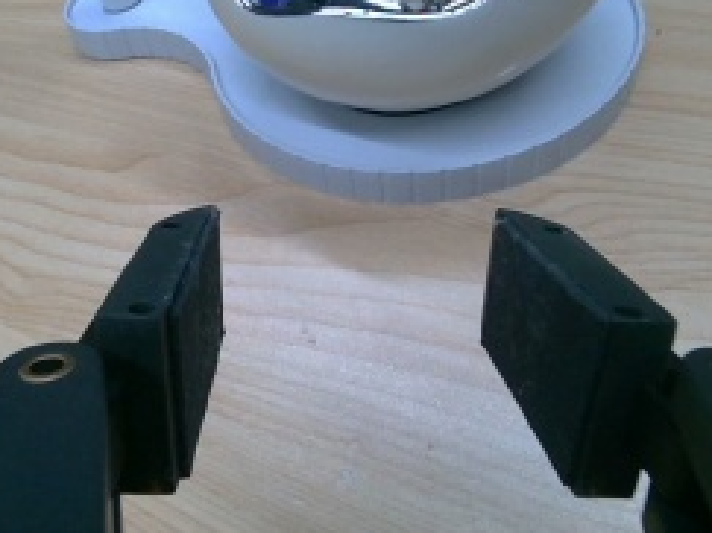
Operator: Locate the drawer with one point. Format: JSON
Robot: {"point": null}
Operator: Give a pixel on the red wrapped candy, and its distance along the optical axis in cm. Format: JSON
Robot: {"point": null, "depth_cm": null}
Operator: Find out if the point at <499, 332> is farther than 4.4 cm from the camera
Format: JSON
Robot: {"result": true}
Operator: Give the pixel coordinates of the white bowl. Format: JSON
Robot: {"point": [417, 30]}
